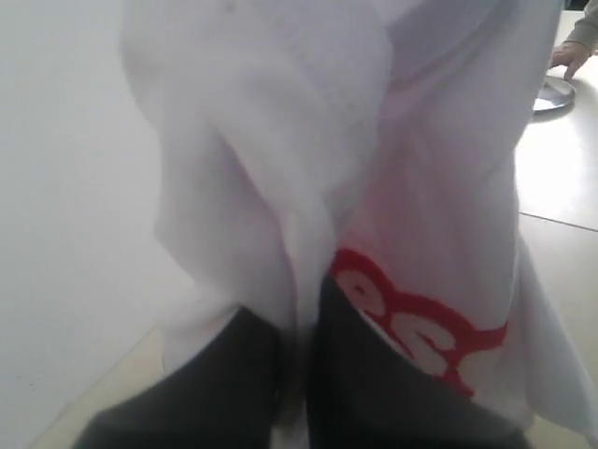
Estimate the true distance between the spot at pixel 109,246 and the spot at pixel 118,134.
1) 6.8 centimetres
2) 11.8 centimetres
2
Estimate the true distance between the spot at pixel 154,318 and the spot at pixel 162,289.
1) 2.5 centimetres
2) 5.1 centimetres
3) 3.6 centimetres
3
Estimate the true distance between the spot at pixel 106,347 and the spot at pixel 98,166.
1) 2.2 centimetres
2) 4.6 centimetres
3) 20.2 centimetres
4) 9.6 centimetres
3
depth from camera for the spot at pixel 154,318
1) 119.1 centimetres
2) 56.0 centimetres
2
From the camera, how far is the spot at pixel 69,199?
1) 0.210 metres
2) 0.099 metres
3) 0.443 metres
3
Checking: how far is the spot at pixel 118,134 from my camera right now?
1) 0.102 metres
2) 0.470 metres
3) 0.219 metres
2
